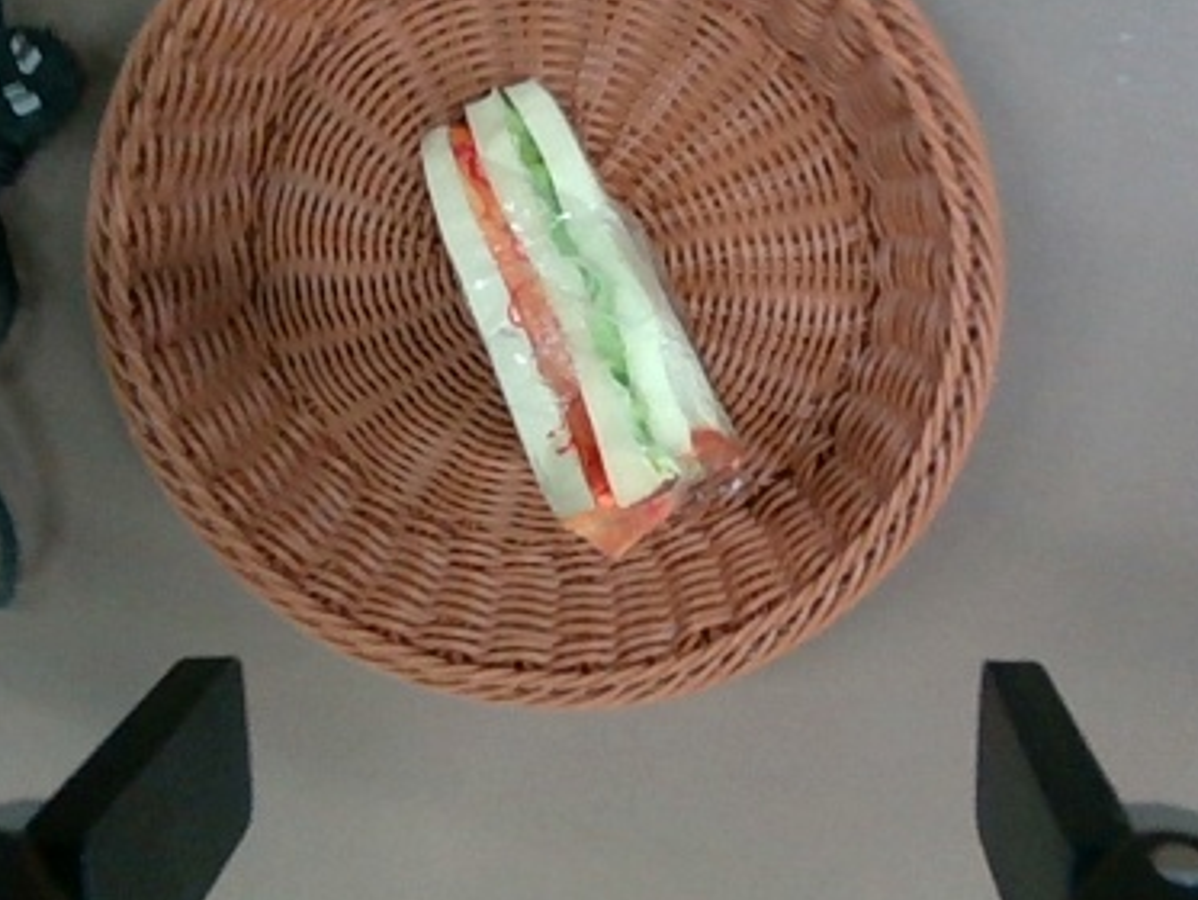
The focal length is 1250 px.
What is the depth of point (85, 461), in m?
0.474
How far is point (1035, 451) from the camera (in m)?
0.458
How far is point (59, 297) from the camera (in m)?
0.459
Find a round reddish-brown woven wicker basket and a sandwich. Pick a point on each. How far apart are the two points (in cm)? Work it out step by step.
Round reddish-brown woven wicker basket: at (759, 94), depth ≈ 41.6 cm
Sandwich: at (618, 409), depth ≈ 34.0 cm
Offset in the image plane ≈ 10.5 cm
Depth offset = 41.6 − 34.0 = 7.6 cm
Distance = √(offset in the image plane² + depth offset²) = √(10.5² + 7.6²) = 13.0 cm
